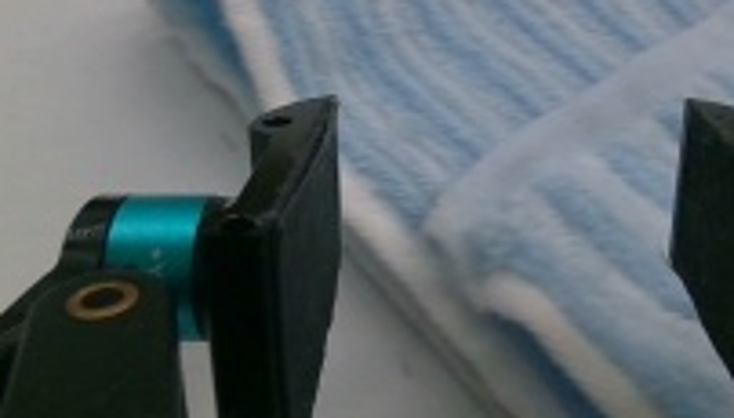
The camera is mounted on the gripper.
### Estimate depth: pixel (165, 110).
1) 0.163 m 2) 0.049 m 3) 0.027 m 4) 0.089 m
1

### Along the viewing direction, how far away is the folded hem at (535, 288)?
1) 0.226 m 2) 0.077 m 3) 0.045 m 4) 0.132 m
4

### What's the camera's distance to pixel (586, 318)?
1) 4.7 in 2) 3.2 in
1

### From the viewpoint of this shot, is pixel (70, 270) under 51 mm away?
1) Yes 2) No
2

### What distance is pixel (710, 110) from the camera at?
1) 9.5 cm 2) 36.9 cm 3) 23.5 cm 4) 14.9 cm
1

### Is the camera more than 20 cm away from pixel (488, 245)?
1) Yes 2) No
2

